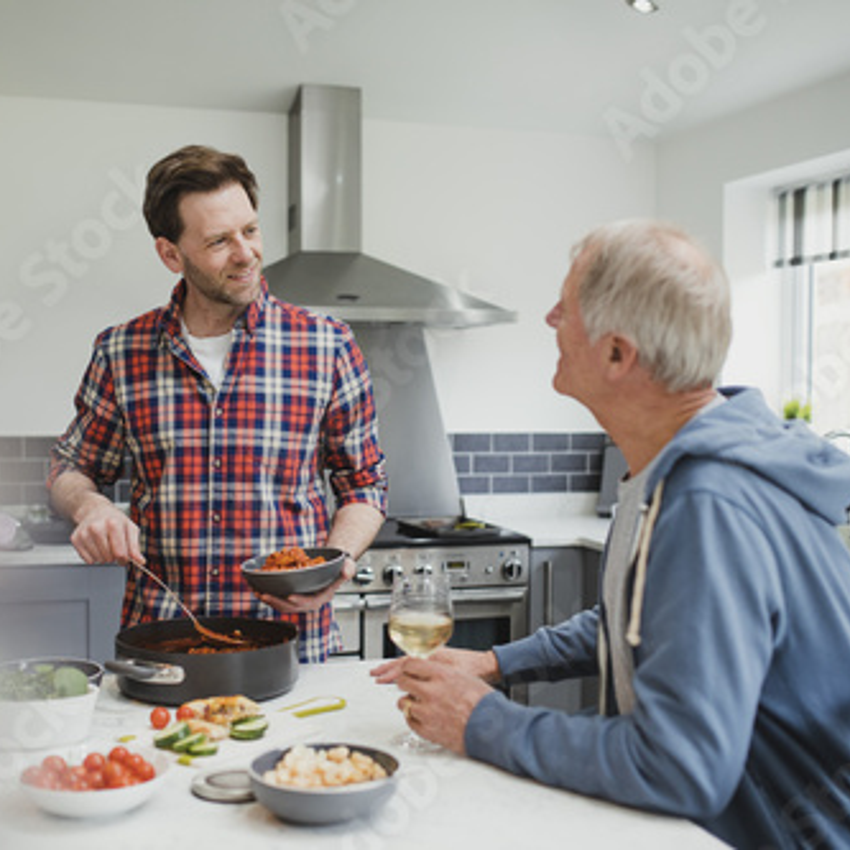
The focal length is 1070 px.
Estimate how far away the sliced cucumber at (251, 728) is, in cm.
139.3
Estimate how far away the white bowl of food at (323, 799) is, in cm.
113.7
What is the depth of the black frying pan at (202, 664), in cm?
149.8
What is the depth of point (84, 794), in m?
1.120
